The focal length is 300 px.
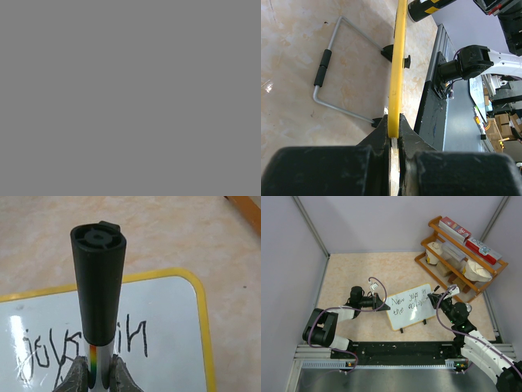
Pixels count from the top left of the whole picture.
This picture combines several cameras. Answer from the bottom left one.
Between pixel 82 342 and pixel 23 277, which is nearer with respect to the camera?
pixel 82 342

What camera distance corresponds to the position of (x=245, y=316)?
35.1cm

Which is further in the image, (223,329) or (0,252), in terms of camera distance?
(0,252)

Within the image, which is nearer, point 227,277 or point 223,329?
point 223,329

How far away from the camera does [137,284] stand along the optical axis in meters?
0.22

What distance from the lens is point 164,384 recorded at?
8.29 inches

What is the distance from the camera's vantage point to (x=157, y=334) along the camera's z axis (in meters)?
0.21

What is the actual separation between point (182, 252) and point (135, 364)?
264 millimetres

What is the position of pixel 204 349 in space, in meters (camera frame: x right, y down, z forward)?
(0.050, 0.038, 0.206)

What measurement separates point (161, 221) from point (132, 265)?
0.337 ft

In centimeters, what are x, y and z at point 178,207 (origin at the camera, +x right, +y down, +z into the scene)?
(7.8, -14.0, 51.8)

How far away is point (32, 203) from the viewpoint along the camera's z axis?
26.49 inches

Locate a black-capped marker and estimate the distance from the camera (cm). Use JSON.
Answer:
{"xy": [97, 281], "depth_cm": 7.7}

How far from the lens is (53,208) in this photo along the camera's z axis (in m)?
0.63

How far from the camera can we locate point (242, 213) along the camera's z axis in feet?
1.45

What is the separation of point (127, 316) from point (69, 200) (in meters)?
0.48

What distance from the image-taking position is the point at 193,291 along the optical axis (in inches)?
8.29
